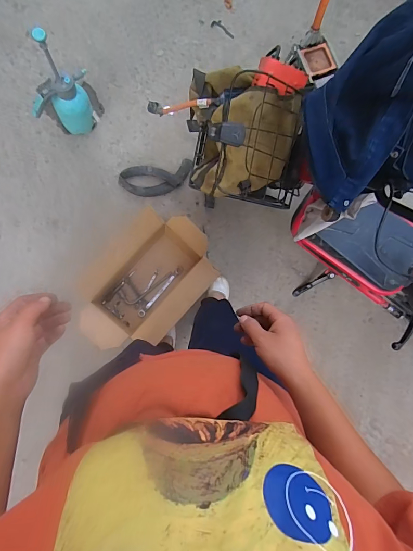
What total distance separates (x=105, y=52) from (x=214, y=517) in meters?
1.609

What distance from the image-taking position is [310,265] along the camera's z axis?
1.497 metres

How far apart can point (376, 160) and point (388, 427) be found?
1495 millimetres

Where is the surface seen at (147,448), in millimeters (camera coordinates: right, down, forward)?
(-45, 132, 252)

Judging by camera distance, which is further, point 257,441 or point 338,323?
point 338,323

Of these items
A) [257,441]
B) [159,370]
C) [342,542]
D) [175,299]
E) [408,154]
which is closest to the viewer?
[342,542]

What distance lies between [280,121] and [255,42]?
0.997m

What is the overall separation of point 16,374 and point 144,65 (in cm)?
141.4

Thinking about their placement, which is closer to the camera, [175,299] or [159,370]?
[159,370]

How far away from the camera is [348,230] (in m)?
1.206

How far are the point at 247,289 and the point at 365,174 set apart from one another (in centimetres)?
93.1

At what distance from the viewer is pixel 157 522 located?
0.667ft

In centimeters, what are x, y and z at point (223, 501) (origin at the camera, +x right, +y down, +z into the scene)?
(1.1, 14.7, 21.5)

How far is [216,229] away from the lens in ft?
4.724

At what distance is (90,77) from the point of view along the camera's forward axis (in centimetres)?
133.7

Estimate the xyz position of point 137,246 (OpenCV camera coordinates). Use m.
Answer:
(-0.248, -0.104, 1.185)

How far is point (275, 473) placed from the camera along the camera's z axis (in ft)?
0.769

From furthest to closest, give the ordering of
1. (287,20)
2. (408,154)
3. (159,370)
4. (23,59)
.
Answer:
1. (287,20)
2. (23,59)
3. (408,154)
4. (159,370)

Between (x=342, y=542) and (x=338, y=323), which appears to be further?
(x=338, y=323)

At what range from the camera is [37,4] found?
1.303m

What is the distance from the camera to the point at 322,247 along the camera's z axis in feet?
4.087

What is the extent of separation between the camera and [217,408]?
0.348 m

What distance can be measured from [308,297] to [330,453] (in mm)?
1182
